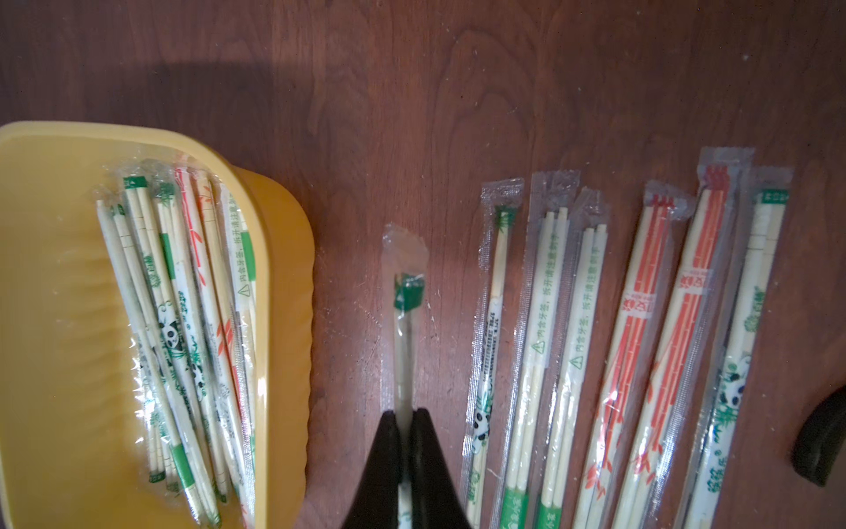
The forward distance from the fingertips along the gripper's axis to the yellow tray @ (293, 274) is 6.0 centimetres.
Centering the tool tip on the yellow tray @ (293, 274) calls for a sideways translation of 5.8 centimetres to the left.
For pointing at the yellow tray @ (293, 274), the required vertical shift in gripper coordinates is up.
